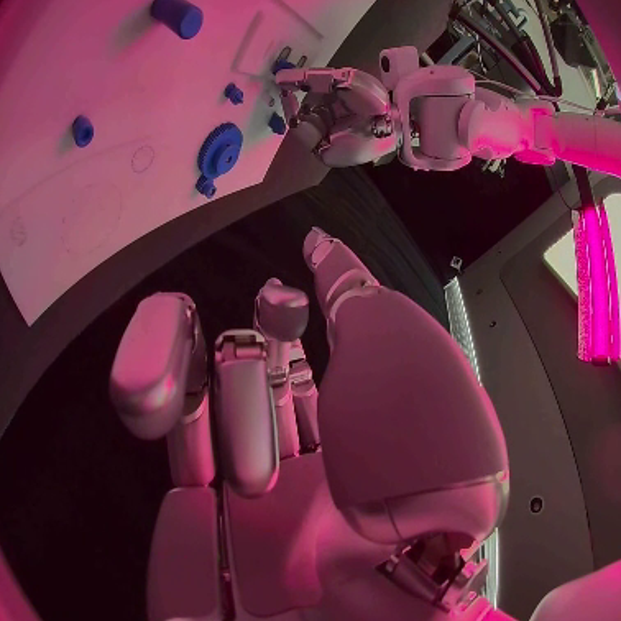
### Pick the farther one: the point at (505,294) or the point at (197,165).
the point at (505,294)

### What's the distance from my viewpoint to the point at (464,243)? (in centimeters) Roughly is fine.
237 centimeters

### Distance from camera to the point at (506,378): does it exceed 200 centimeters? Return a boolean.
false

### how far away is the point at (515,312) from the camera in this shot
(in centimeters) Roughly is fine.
146 centimeters

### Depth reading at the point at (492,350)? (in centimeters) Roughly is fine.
150 centimeters

